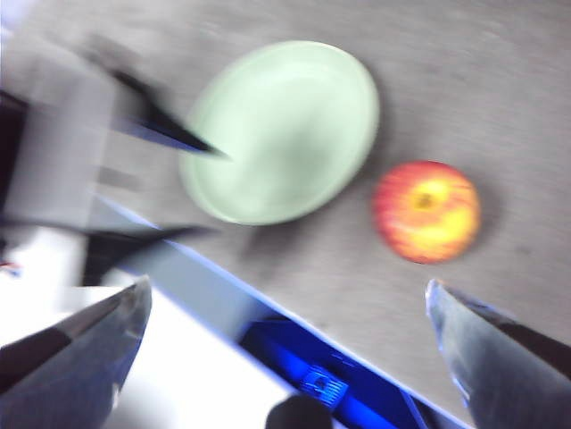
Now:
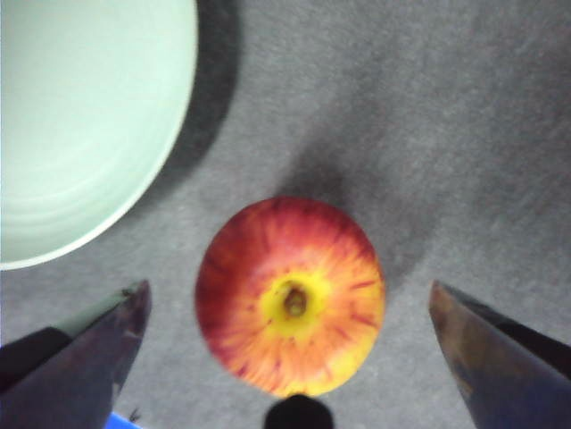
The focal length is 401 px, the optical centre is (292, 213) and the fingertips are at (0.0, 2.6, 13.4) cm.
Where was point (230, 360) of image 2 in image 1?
[390, 221]
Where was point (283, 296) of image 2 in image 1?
[419, 199]
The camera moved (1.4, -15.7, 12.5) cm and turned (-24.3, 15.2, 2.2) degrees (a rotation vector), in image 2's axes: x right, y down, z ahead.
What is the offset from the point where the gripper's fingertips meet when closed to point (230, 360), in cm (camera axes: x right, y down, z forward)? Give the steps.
Match in image 1: (390, 221)
Lens distortion: small
With the camera's turn undone = (390, 221) rotated by (24.3, -15.2, -2.2) degrees = (281, 41)
Shift in y = 41 - 360 = -319 px
Pixels from centre = 41 - 213 = -172 px
Depth = (focal length · move down - pixels from centre · move ahead) / shift = (401 · (-15.7) - (-172) · 12.5) / (-319) = (-6295.7 - (-2150)) / (-319) = -4145.7 / (-319) = 13.0 cm
Right of the camera = (x - centre x) · depth / focal length = (230 - 292) · 13.0 / 401 = -2.0 cm
Down from the camera = (y - centre y) · depth / focal length = (360 - 213) · 13.0 / 401 = 4.8 cm
From the fingertips = (right, down, depth) - fingertips = (-2.0, 4.8, 13.0) - (0.0, 2.6, 13.4) = (-2.0, 2.2, -0.4) cm
Between the fingers? no
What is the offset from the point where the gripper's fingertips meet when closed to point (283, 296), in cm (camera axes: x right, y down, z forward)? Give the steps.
Match in image 1: (419, 199)
Lens distortion: small
With the camera's turn undone = (419, 199) rotated by (24.3, -15.2, -2.2) degrees = (311, 16)
Shift in y = 16 - 296 = -280 px
Pixels from centre = 16 - 213 = -197 px
Depth = (focal length · move down - pixels from centre · move ahead) / shift = (401 · (-15.7) - (-197) · 12.5) / (-280) = (-6295.7 - (-2462.5)) / (-280) = -3833.2 / (-280) = 13.7 cm
Right of the camera = (x - centre x) · depth / focal length = (283 - 292) · 13.7 / 401 = -0.3 cm
Down from the camera = (y - centre y) · depth / focal length = (296 - 213) · 13.7 / 401 = 2.8 cm
From the fingertips = (right, down, depth) - fingertips = (-0.3, 2.8, 13.7) - (0.0, 2.6, 13.4) = (-0.3, 0.2, 0.3) cm
Between the fingers? yes
